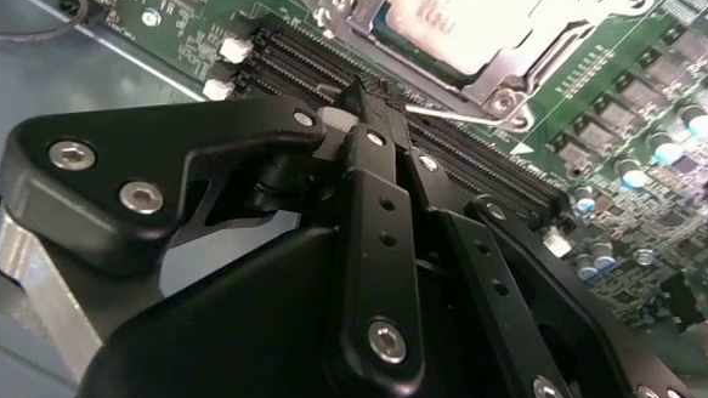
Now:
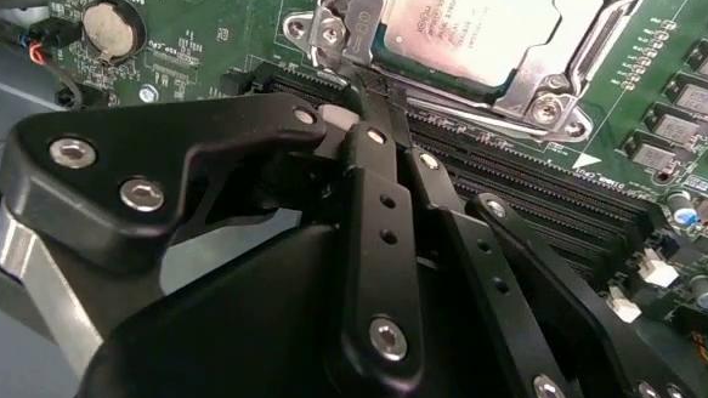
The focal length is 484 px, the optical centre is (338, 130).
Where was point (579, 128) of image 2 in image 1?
[523, 121]
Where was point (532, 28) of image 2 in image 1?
[507, 33]
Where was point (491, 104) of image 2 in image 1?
[459, 89]
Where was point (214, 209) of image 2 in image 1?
on the gripper
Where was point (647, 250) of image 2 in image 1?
[552, 227]
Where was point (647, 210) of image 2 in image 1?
[559, 197]
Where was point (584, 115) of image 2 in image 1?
[529, 112]
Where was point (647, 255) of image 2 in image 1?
[551, 231]
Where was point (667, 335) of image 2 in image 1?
hidden
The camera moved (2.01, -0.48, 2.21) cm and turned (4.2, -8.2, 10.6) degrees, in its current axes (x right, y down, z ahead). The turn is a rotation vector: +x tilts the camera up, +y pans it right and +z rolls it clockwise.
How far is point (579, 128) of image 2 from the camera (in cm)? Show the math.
In image 1: (523, 121)
Lens distortion: small
Without the rotation = (523, 121) rotated by (-4.2, 8.2, -10.6) degrees = (605, 114)
Disparity in x = 605 - 579 = 26 px
Pixels from centre = 605 - 338 = 267 px
Depth = (focal length × move right - pixels from centre × move ahead) / disparity = (484 × 2.01 - 267 × 2.21) / 26 = (972.84 - 590.07) / 26 = 382.77 / 26 = 14.7 cm
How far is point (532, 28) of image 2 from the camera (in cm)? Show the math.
In image 1: (507, 33)
Lens distortion: small
Without the rotation = (507, 33) rotated by (-4.2, 8.2, -10.6) degrees = (567, 27)
Disparity in x = 567 - 532 = 35 px
Pixels from centre = 567 - 338 = 229 px
Depth = (focal length × move right - pixels from centre × move ahead) / disparity = (484 × 2.01 - 229 × 2.21) / 35 = (972.84 - 506.09) / 35 = 466.75 / 35 = 13.3 cm
